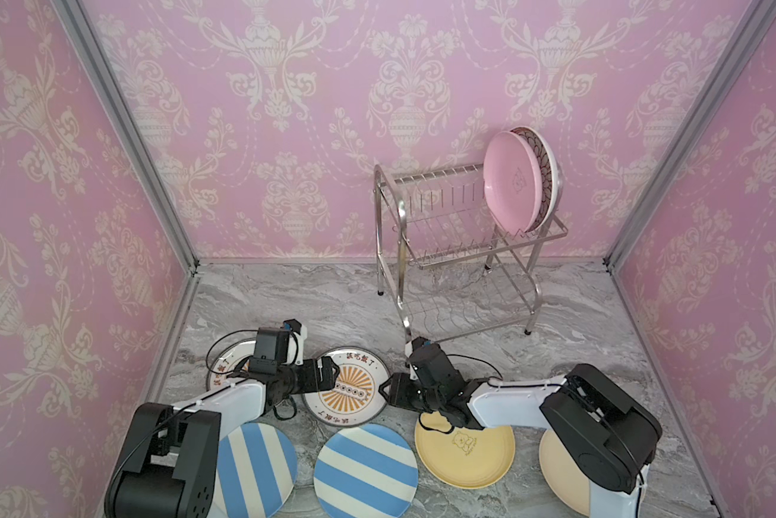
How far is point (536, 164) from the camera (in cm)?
77.2
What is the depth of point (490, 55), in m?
0.849
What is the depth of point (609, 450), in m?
0.499
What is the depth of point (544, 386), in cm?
58.4
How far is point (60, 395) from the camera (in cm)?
77.9
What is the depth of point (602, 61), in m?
0.857
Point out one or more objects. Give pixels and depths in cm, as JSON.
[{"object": "white floral plate, orange rim", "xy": [549, 166], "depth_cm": 76.7}, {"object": "pink plate with bear", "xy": [504, 168], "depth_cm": 90.5}, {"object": "silver metal dish rack", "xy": [454, 274], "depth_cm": 121.1}]
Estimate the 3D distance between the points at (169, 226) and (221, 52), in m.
0.474
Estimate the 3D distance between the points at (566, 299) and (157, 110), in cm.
106.2
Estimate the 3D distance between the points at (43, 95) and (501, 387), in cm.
88.8
